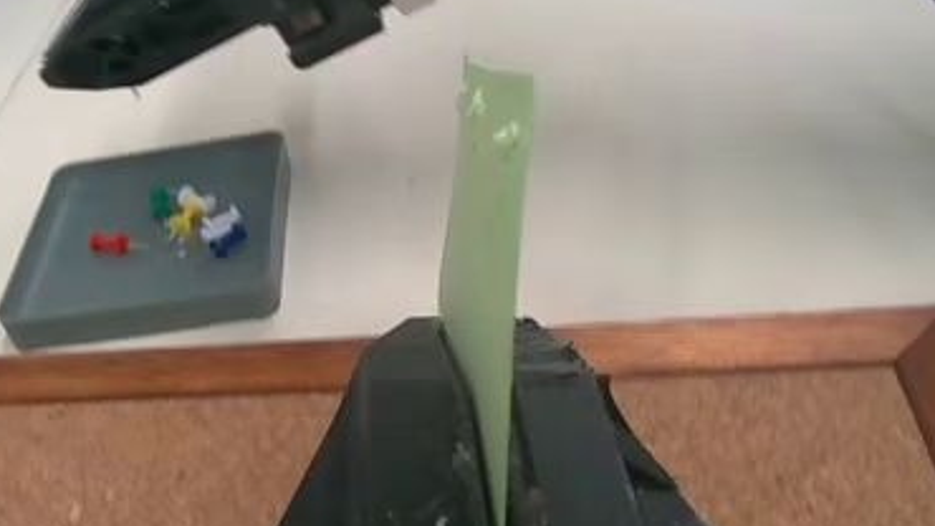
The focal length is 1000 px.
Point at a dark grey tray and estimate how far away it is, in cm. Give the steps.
Pixel: (64, 297)
Edge pixels: (15, 263), (283, 221)
Apparent span = sqrt((283 - 15)**2 + (263 - 221)**2) = 271 px
Actual span ~ 9.2 cm
Depth = focal length * actual span / apparent span = 1000 * 9.2 / 271 = 33.9 cm
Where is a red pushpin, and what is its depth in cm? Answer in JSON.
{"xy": [104, 244], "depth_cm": 34.1}
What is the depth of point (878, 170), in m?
0.31
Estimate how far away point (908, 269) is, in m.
0.28
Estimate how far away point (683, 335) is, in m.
0.25
